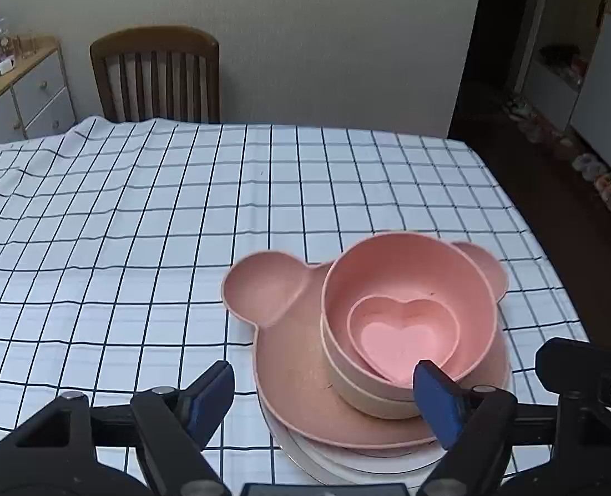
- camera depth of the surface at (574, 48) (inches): 86
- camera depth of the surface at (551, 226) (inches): 66
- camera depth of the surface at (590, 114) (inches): 76
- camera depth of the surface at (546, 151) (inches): 87
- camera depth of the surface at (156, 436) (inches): 3
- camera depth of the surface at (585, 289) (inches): 55
